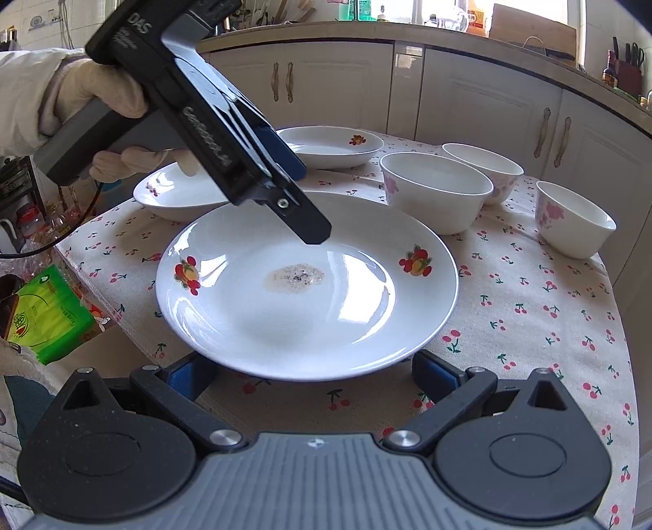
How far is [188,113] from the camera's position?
11.1cm

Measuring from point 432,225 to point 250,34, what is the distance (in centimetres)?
97.6

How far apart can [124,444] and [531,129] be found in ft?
2.899

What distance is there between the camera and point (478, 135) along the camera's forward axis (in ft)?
2.136

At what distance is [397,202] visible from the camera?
0.812ft

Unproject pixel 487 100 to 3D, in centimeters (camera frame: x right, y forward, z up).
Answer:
(43.9, 58.1, 45.7)

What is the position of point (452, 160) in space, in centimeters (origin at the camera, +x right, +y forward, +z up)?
(14.4, 27.9, 12.5)

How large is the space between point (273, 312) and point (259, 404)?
0.167ft

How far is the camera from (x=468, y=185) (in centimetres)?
26.4

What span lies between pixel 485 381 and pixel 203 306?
0.139m

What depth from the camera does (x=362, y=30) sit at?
23.56 inches

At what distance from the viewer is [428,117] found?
0.698 m

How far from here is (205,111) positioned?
11.0 centimetres

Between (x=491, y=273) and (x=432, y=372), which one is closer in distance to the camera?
(x=432, y=372)

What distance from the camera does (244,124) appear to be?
14.4 cm

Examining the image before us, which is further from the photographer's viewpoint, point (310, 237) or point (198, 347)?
point (310, 237)

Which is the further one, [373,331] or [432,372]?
[373,331]

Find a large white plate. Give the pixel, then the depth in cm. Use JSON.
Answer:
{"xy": [305, 310], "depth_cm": 16.5}

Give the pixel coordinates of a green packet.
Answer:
[45, 317]
